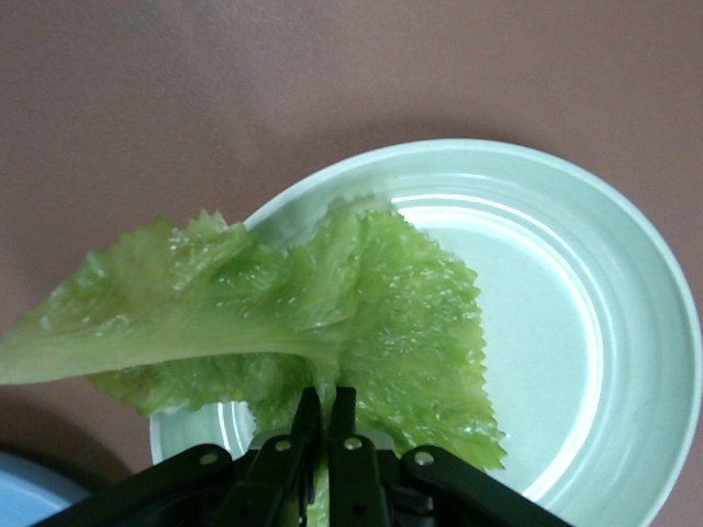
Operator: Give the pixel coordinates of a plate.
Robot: [592, 329]
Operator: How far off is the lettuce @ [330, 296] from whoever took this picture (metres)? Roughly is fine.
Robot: about 0.15 meters
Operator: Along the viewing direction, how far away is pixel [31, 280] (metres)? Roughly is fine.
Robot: about 0.15 meters
